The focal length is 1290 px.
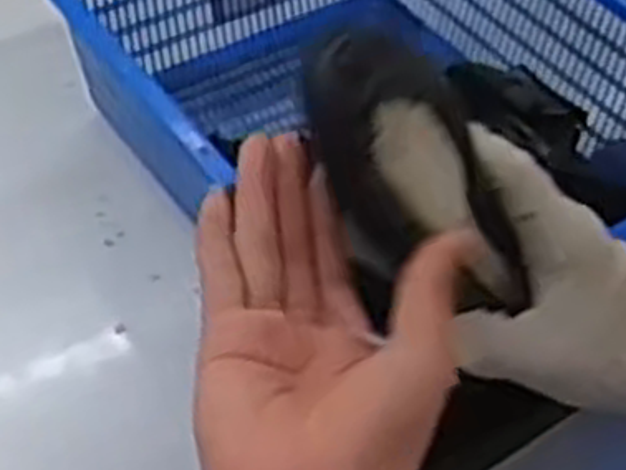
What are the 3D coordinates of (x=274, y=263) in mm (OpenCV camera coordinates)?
(-16, 12, 527)

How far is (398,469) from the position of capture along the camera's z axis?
47.2cm

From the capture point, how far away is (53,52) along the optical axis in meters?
1.04

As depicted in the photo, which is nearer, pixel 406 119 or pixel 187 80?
pixel 406 119

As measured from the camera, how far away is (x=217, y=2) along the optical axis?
1057mm

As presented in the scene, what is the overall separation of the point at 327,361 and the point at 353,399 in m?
0.04

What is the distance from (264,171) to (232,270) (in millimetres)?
45

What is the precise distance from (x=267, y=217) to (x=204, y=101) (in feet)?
1.77

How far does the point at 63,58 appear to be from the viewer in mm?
1040

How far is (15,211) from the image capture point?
98.4cm

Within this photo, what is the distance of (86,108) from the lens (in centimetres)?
101.0

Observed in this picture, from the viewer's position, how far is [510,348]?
0.61 meters

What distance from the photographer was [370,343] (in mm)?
524

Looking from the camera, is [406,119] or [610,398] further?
[610,398]

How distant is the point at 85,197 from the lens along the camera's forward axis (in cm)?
97.8

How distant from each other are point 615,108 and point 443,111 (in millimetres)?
469

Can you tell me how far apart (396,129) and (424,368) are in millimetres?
96

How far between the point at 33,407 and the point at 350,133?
0.43 meters

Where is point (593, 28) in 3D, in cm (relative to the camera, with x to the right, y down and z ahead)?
(21.3, -15.7, 97.5)

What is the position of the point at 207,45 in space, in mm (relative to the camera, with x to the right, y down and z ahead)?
(-87, -157, 1059)

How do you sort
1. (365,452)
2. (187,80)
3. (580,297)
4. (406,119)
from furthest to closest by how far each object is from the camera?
1. (187,80)
2. (580,297)
3. (406,119)
4. (365,452)

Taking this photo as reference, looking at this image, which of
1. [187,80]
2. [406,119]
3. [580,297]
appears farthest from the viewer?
[187,80]
